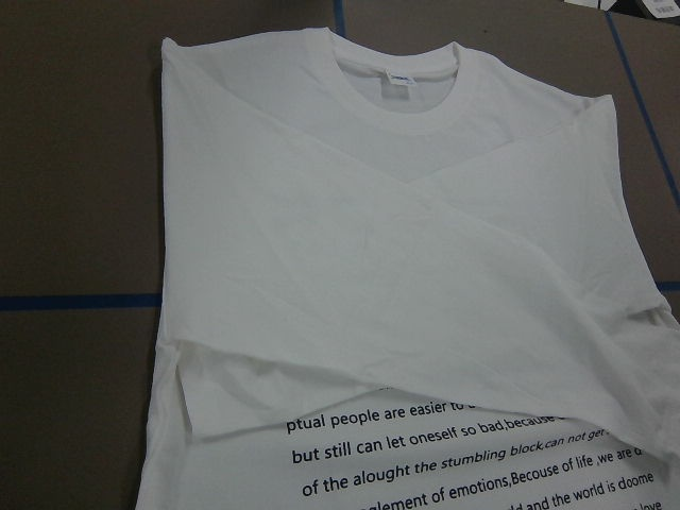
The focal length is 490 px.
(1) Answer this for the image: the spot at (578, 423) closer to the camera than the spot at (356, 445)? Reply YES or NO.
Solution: NO.
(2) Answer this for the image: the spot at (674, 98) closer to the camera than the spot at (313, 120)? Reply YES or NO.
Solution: NO.
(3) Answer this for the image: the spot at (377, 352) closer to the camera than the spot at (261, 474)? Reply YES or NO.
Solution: NO.
